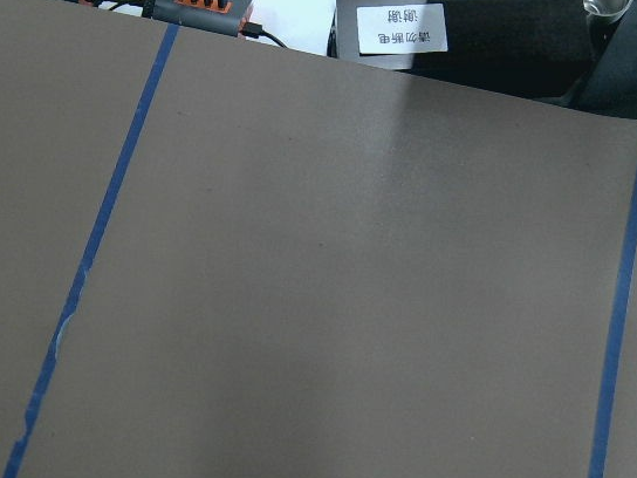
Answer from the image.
- What's the distance to the labelled black box @ column 474, row 42 from the camera position? I need it in millimetres.
- 498 mm
- Please tell me the depth of the spot at column 164, row 196 as seen from the camera. I need it in millimetres.
- 433 mm
- what depth is the spot at column 75, row 341 at
I need it in millimetres.
- 407 mm
- Could you work out the distance between the spot at column 164, row 196 and the labelled black box @ column 474, row 42? I need it in millimetres.
- 310 mm
- Is the spot at column 41, row 287 in excess of 700 mm from the lens? True or false?
- false
- Camera-to-spot at column 628, row 330 range? I need it in millimetres.
- 408 mm
- Can you tell if the spot at column 234, row 21 is more than 200 mm away from the camera? True or false?
- true
